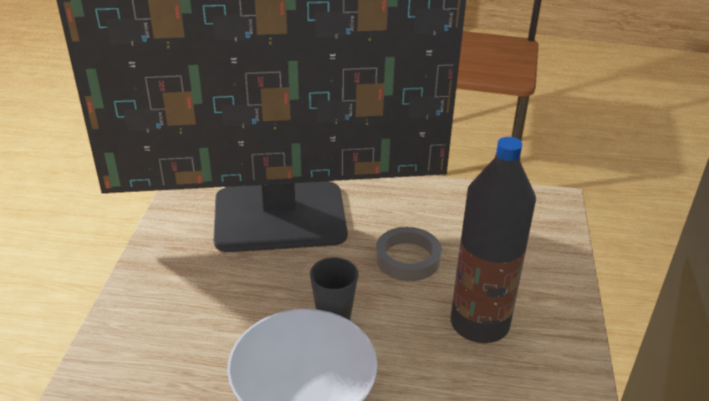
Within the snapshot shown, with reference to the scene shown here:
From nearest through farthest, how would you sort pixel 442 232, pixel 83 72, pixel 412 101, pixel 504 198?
pixel 504 198 < pixel 83 72 < pixel 412 101 < pixel 442 232

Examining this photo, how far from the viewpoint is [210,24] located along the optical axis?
1075 millimetres

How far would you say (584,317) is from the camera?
44.52 inches

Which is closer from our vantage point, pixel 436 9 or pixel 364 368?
pixel 364 368

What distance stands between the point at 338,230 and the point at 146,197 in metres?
1.75

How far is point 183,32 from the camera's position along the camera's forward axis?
107.8 centimetres

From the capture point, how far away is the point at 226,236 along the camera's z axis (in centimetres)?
124.7

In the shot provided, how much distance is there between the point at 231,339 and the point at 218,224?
0.25 metres

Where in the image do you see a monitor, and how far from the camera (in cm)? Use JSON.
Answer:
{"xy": [265, 103], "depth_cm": 116.2}

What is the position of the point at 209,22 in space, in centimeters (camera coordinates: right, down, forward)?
(-20.4, -24.9, 107.3)

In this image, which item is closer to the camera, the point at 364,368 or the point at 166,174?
the point at 364,368

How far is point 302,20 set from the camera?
1.09 m

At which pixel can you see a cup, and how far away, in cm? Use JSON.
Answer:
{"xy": [334, 279], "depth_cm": 110.8}

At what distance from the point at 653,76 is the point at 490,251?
303.7cm

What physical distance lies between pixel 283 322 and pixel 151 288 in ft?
0.77

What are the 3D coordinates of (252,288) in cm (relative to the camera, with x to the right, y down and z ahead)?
(-15.5, 13.5, 116.7)

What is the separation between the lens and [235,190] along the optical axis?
134.6 cm

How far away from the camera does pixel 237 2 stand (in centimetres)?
106.0

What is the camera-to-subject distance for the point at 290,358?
41.41 inches
